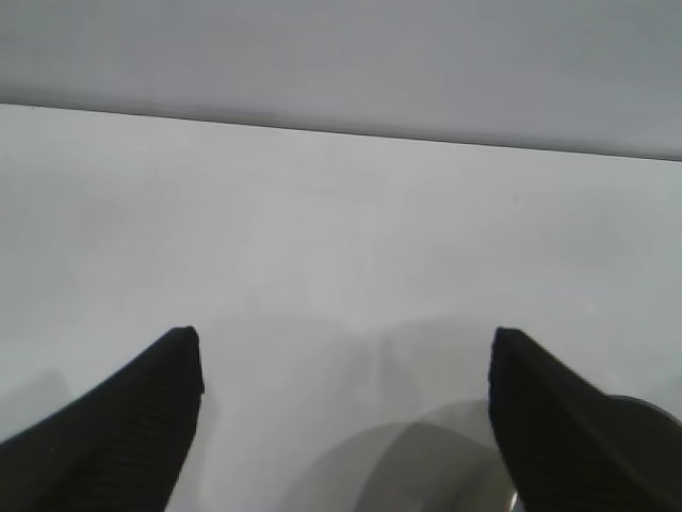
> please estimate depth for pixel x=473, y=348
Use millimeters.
379 millimeters.
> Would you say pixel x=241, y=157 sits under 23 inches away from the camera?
Yes.
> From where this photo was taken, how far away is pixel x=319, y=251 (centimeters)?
34 centimeters.
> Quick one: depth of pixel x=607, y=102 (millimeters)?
442 millimeters.
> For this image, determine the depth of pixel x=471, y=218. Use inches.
17 inches.
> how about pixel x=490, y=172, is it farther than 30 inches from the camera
No.
